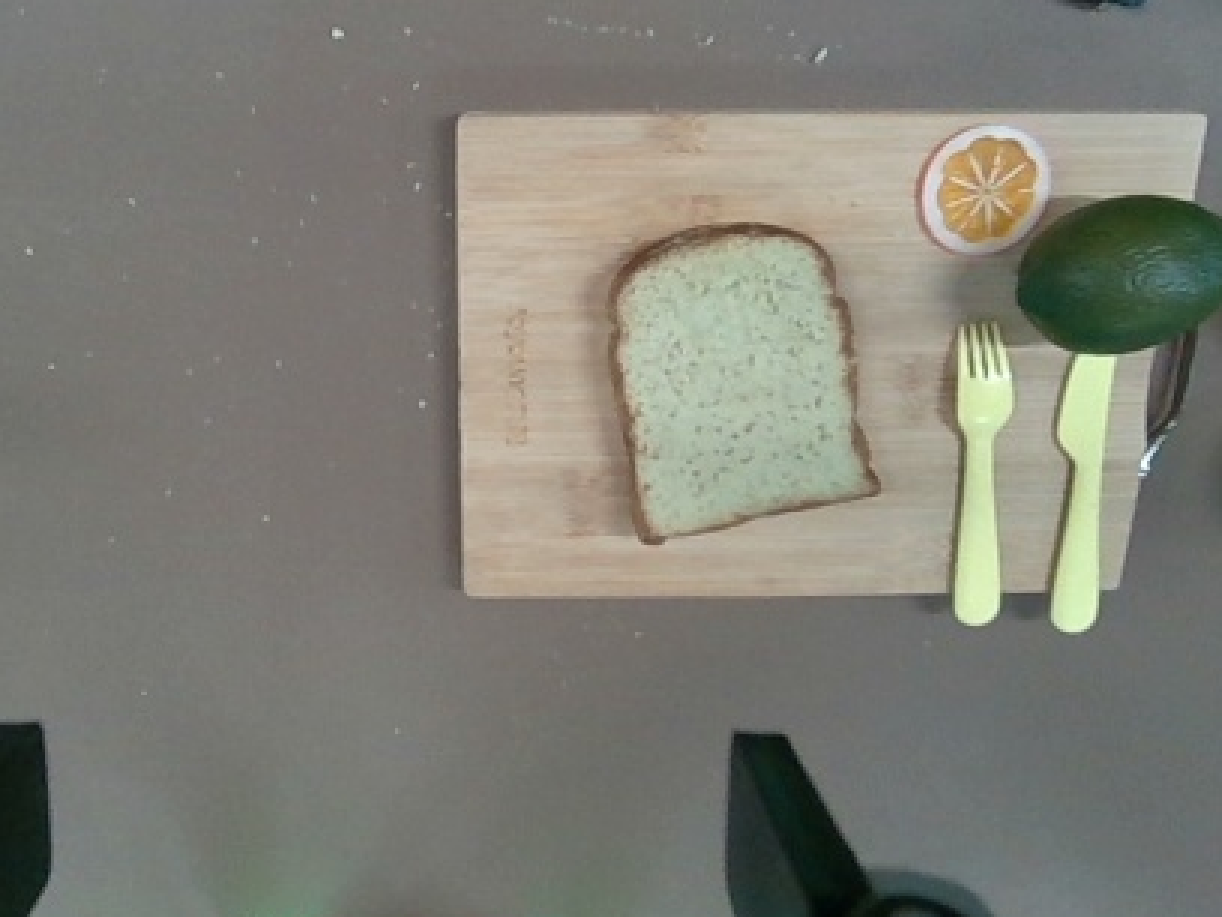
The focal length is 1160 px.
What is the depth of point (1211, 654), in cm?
60.1
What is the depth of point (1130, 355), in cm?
53.4
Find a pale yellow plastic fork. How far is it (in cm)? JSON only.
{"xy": [980, 468], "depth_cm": 54.8}
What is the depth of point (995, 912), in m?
0.653
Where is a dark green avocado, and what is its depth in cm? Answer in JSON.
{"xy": [1127, 274], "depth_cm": 46.3}
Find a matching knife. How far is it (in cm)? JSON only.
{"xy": [1082, 480], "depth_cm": 55.1}
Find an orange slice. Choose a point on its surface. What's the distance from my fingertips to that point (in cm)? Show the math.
Where the fingertips would meet: at (398, 759), depth ~ 16.4 cm
Orange slice: at (986, 184), depth ~ 50.7 cm
Forward = object depth - fingertip depth = 50.7 - 16.4 = 34.3 cm
Right of the fingertips ~ 23.6 cm
Down from the fingertips ~ -12.7 cm
Distance = sqrt(forward**2 + right**2 + down**2) = sqrt(34.3**2 + 23.6**2 + (-12.7)**2) = 43.5 cm
